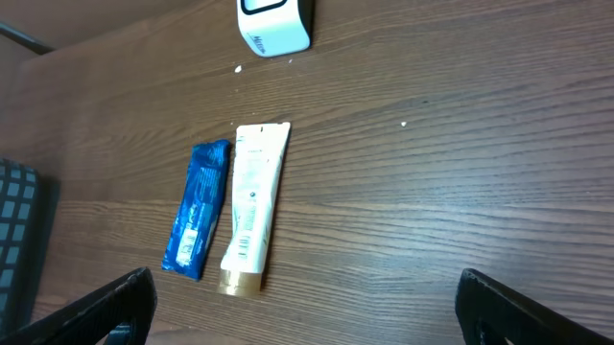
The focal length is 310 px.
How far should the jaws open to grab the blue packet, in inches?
Best guess: 2 inches.

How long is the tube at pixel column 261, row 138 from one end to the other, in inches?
I'd put the tube at pixel column 261, row 138 at 8 inches.

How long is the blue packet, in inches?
Around 7 inches, longest side.

